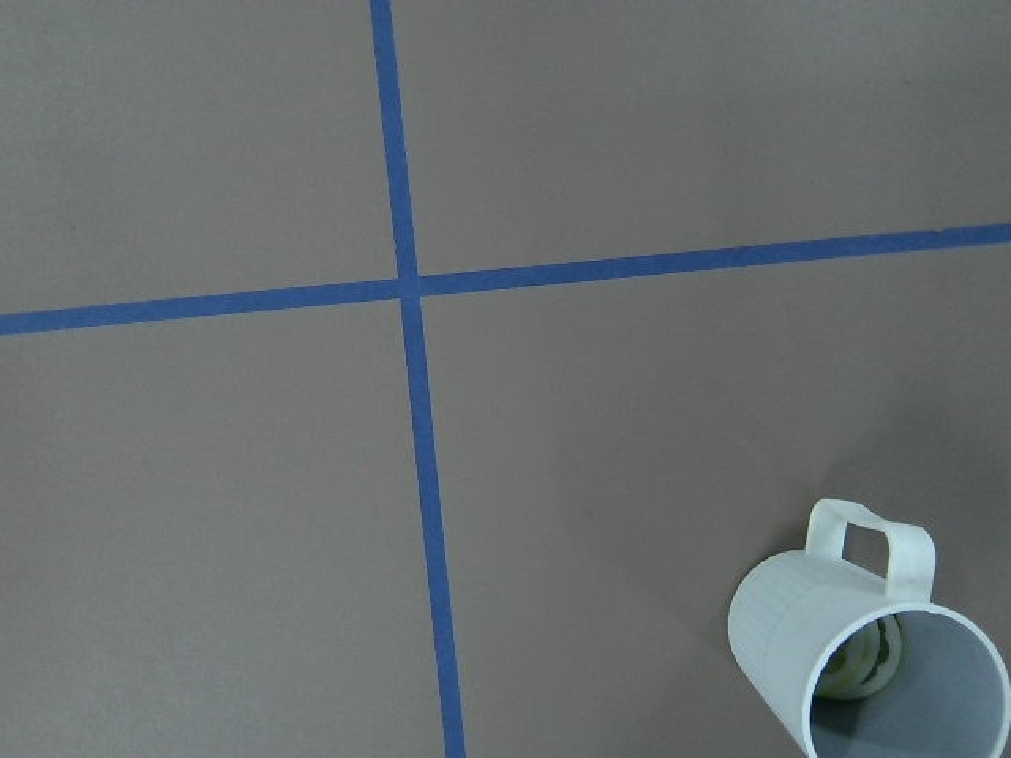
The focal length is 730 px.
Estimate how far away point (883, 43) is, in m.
0.367
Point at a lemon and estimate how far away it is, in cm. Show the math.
Position in the image: (858, 660)
Endpoints: (830, 699), (899, 629)
Apparent span = √((899 − 830)² + (699 − 629)²) = 98 px
Real span ≈ 4.6 cm
Depth = focal length × real span ÷ apparent span = 730 × 4.6 ÷ 98 = 34.3 cm
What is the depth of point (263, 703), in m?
0.359
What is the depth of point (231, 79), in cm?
35.3
